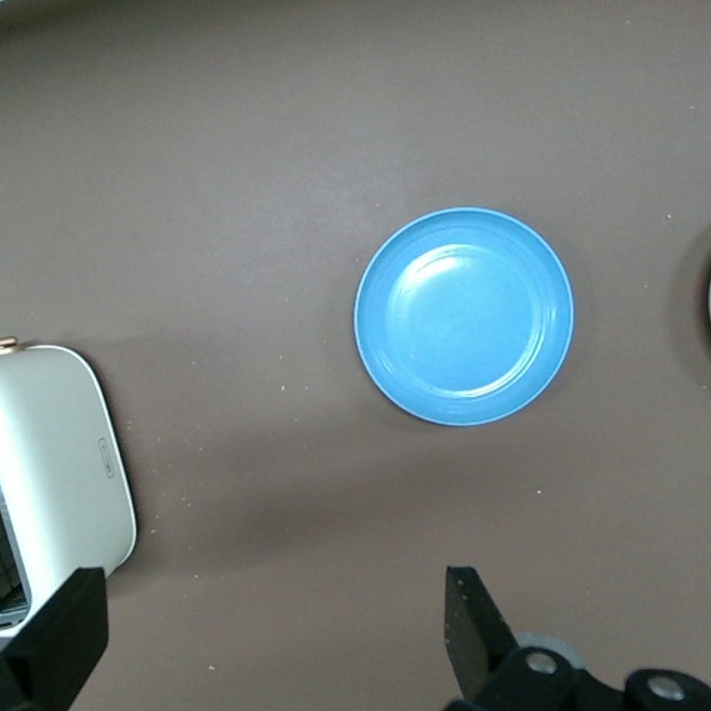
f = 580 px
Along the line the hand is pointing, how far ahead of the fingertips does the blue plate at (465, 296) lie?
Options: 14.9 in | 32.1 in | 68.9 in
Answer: 14.9 in
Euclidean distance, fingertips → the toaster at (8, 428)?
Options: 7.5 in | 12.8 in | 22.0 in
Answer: 12.8 in
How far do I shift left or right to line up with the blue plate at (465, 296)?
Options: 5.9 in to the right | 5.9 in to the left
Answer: 5.9 in to the right
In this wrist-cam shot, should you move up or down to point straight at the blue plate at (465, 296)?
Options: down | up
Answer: up
